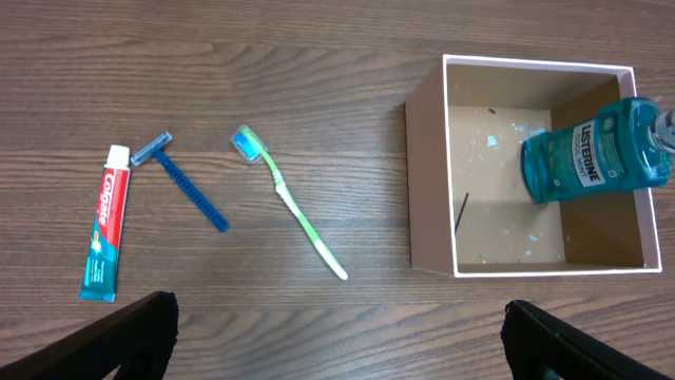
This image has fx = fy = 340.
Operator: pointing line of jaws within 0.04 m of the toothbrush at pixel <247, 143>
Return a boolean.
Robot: false
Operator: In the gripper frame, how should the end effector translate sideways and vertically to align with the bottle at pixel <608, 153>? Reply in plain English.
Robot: The in-plane displacement from the gripper axis to the bottle at pixel <608, 153> amounts to 0.230 m to the right and 0.026 m down.
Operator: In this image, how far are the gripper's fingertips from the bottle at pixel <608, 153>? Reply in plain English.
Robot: It measures 0.308 m.
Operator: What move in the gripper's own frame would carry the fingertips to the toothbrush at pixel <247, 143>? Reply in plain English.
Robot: The TCP reaches the toothbrush at pixel <247, 143> after a tool-frame translation of 0.093 m to the left, 0.038 m down and 0.264 m forward.
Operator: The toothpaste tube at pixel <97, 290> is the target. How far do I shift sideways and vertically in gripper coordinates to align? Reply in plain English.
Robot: It's 0.221 m to the left and 0.148 m down in the gripper's frame.
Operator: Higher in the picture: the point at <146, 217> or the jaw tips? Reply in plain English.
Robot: In the picture, the point at <146, 217> appears higher than the jaw tips.
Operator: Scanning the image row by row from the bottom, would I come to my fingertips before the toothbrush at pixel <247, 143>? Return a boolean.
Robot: True.
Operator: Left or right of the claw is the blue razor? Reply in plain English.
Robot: For the blue razor, it's left.
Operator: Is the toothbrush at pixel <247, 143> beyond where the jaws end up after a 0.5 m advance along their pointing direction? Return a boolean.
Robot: false
